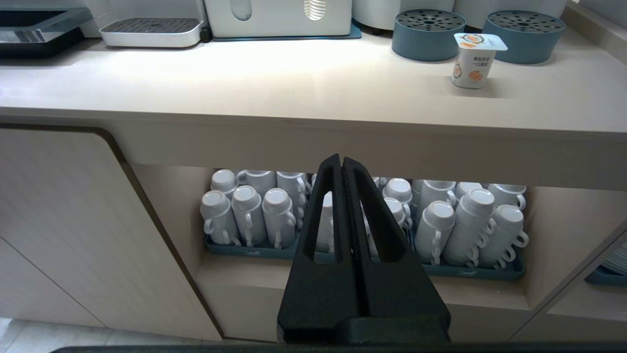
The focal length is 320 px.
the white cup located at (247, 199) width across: 66 millimeters
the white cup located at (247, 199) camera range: 758 millimeters
